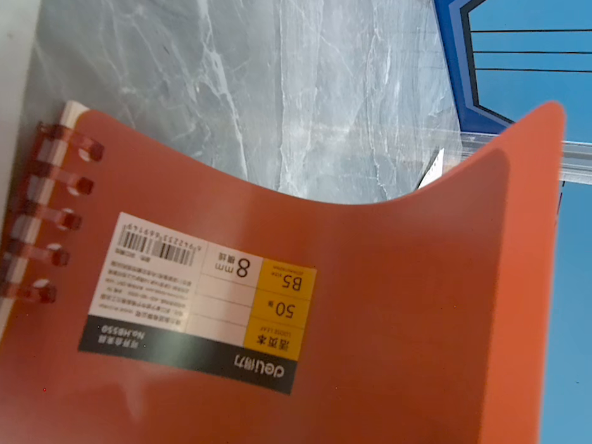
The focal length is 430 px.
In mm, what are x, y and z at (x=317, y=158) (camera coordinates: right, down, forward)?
(13, -35, 255)

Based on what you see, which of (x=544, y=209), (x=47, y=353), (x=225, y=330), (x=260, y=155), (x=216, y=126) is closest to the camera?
(x=544, y=209)

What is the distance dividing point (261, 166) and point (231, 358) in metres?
0.098

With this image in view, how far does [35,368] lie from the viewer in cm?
11.3

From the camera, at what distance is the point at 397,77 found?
1.150 feet

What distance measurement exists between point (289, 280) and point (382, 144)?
228 mm

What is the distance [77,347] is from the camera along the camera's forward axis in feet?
0.384

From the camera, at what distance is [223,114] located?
0.583 feet

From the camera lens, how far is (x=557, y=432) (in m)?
0.579

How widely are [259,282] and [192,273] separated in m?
0.022

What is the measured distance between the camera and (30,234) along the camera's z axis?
0.378 feet

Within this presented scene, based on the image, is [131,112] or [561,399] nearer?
[131,112]

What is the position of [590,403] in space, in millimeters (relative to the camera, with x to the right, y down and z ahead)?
(412, 239, 571)

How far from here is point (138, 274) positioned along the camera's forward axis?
0.127m

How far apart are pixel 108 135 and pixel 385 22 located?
245mm

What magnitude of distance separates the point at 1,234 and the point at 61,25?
5.4 centimetres

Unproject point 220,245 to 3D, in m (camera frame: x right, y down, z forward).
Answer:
(-0.025, 0.008, 0.142)

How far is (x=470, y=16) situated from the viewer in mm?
466

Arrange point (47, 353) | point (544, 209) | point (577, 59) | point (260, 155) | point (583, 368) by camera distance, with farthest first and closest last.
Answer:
point (583, 368), point (577, 59), point (260, 155), point (47, 353), point (544, 209)

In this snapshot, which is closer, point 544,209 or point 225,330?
point 544,209

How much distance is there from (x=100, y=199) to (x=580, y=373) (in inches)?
27.00

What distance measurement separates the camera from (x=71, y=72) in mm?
121

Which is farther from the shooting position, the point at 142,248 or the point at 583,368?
the point at 583,368
